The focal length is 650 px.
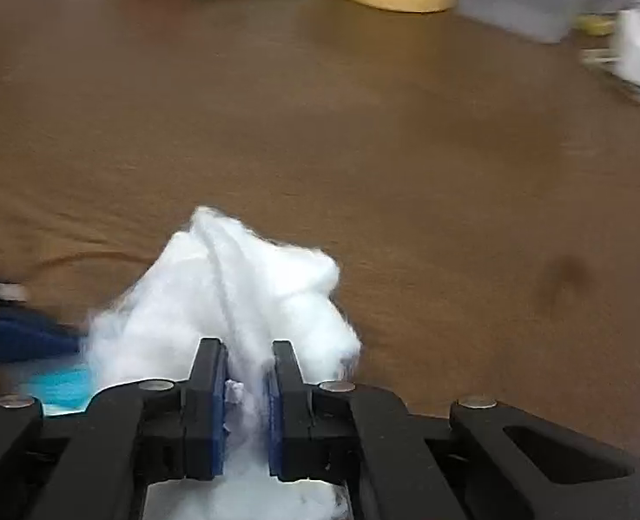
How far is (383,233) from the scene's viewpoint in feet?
0.88

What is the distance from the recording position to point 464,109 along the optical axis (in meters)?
0.36

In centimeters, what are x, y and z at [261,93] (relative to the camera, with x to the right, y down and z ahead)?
(-3.2, -9.3, 35.3)

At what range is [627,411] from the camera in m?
0.20

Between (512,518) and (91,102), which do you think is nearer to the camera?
(512,518)

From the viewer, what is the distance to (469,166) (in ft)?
1.02

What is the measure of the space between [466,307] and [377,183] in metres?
0.08

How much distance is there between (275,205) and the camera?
0.902 ft

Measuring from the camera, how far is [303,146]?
314 mm

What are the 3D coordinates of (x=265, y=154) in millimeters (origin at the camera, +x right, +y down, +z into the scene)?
(-26, -51, 306)

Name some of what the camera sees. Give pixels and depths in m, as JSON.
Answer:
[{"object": "blue label", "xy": [57, 383], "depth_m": 0.165}]

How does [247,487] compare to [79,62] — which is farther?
[79,62]

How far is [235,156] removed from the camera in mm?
302

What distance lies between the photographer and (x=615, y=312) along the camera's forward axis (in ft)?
0.79

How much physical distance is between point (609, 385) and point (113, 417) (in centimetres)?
18.5

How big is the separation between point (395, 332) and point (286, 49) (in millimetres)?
244

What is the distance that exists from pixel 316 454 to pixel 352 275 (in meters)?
0.15

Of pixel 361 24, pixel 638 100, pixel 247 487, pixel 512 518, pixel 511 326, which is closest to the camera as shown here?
pixel 512 518
